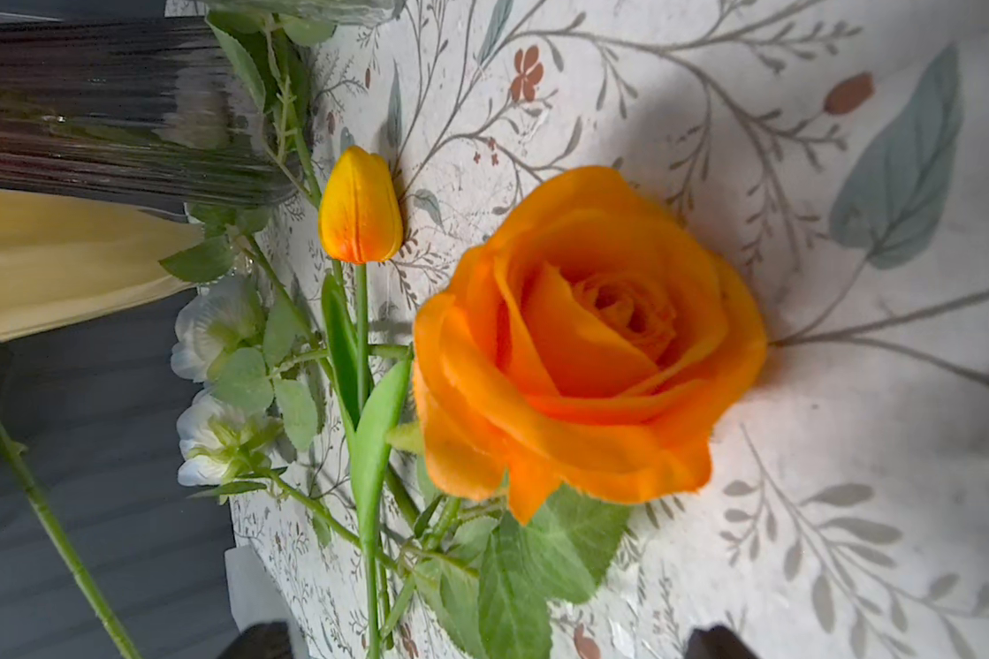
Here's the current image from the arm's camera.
Q: Sweeping the gripper from the image's left edge toward its right edge, which object does it meet first, the yellow vase or the orange rose at column 591, row 333?
A) the orange rose B) the yellow vase
A: B) the yellow vase
Q: A card covers exactly one half of the image, left or right. Which half must it be if the yellow vase is showing?
A) right B) left
A: A) right
